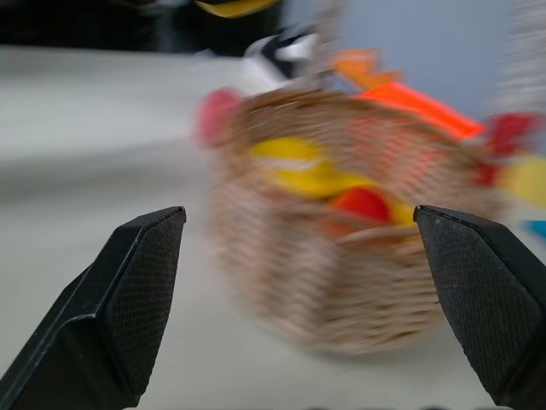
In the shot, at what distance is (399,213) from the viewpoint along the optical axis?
277 mm

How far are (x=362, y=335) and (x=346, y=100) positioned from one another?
0.206 m

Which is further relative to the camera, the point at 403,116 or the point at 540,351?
the point at 403,116

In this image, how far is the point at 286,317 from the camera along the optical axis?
0.204 meters

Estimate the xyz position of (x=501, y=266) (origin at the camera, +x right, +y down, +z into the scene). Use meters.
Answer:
(0.046, 0.012, 0.066)

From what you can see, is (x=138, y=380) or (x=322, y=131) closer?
(x=138, y=380)

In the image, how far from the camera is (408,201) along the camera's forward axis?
30.2 centimetres

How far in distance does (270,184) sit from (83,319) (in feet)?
0.402

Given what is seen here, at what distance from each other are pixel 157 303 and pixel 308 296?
12.4 cm

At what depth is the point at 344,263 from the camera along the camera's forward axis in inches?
6.64

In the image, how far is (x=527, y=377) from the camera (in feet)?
0.199

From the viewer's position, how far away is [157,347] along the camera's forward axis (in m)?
0.076

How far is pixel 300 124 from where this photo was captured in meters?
0.314

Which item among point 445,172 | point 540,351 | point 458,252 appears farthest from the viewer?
point 445,172

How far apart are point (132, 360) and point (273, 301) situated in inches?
5.69

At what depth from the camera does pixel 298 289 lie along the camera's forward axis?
188mm

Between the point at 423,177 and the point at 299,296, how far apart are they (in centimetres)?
17.2

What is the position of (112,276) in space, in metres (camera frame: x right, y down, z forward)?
(-0.029, 0.013, 0.062)

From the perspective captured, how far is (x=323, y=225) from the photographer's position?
0.162 metres

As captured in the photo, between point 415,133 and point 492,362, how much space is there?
25.5 cm

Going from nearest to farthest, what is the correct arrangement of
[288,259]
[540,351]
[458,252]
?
[540,351] < [458,252] < [288,259]

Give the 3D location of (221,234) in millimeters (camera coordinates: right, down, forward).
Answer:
(-32, 20, 227)

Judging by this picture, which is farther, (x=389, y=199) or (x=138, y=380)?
(x=389, y=199)
